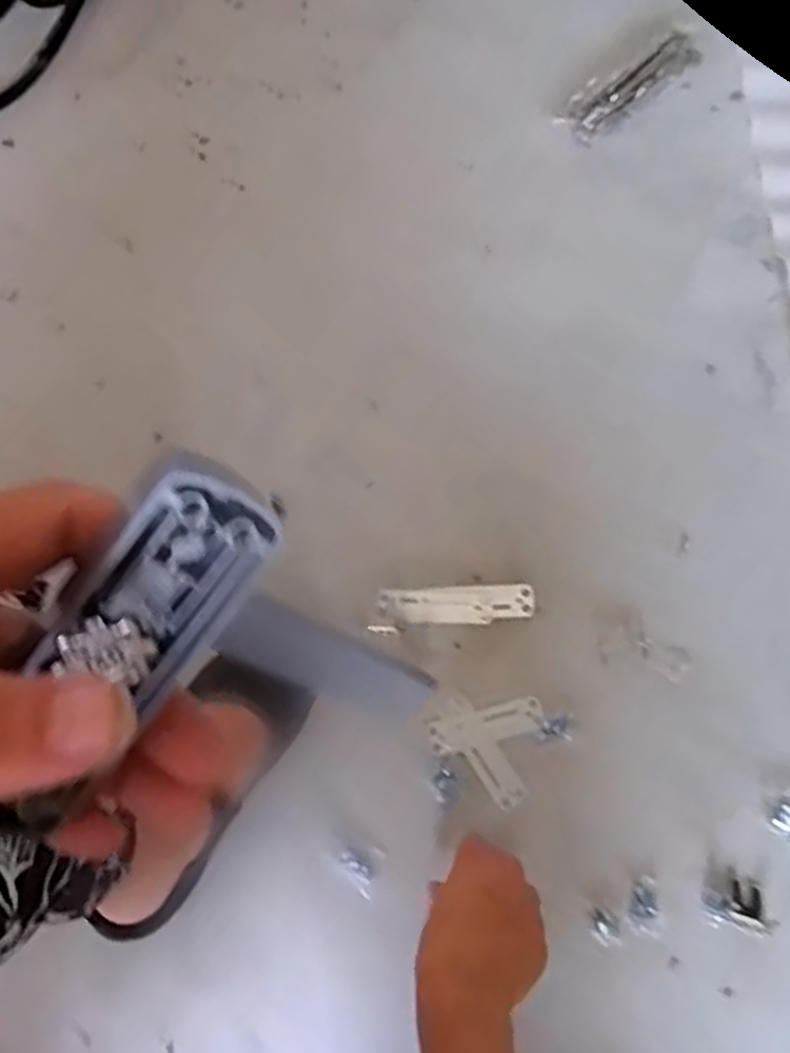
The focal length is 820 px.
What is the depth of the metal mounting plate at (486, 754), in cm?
65.8
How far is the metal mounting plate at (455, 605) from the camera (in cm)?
69.0
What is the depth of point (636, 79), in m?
0.821
